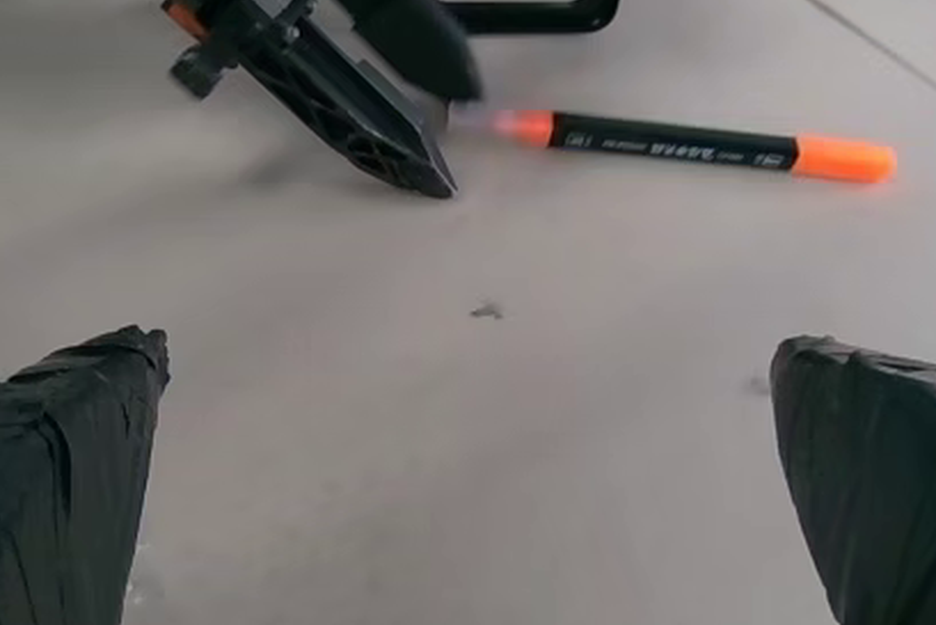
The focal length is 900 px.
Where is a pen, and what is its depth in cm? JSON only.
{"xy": [696, 149], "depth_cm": 26.9}
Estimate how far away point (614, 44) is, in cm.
30.2
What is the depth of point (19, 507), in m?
0.06
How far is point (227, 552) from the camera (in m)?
0.19
